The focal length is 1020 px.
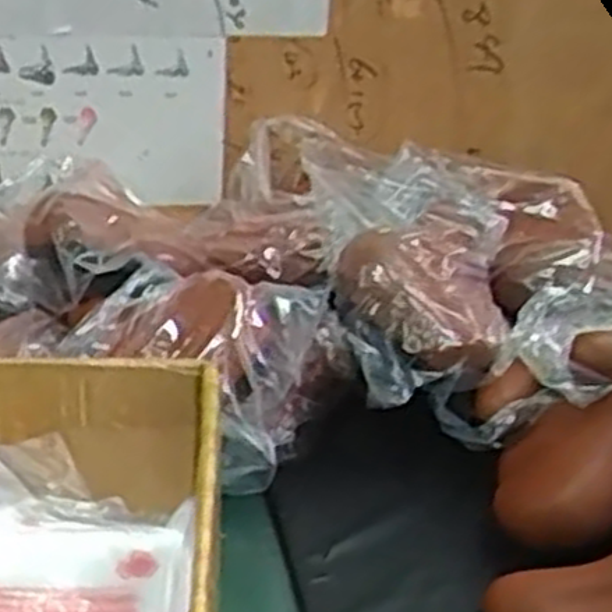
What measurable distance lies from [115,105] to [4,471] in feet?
1.578

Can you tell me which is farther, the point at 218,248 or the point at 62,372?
the point at 218,248

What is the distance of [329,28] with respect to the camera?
1.151m

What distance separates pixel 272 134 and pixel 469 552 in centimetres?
55.5

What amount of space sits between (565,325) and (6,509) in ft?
1.865

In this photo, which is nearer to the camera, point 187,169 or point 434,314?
point 434,314

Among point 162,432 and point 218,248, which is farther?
point 218,248

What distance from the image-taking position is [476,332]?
3.349ft

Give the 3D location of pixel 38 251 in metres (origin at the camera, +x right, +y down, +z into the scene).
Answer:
(-0.264, -0.053, 1.012)

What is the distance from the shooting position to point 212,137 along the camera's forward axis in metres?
1.197

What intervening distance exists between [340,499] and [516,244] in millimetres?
350

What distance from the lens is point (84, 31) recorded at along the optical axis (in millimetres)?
1100

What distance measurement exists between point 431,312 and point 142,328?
275 mm

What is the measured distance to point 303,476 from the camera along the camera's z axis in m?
0.995

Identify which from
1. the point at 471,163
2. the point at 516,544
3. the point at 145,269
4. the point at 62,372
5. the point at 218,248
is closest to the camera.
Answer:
the point at 62,372

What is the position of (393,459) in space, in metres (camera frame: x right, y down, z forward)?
(0.086, 0.150, 0.998)

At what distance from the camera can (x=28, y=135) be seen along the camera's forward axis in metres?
1.154

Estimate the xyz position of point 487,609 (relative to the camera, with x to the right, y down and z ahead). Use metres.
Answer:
(0.152, 0.255, 0.847)

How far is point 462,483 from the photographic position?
0.969m

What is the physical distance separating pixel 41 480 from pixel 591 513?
18.79 inches

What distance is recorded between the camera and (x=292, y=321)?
3.378 ft

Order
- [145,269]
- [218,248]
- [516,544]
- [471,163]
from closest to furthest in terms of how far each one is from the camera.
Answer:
[516,544] → [145,269] → [218,248] → [471,163]

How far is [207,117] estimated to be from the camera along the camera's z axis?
1187 mm
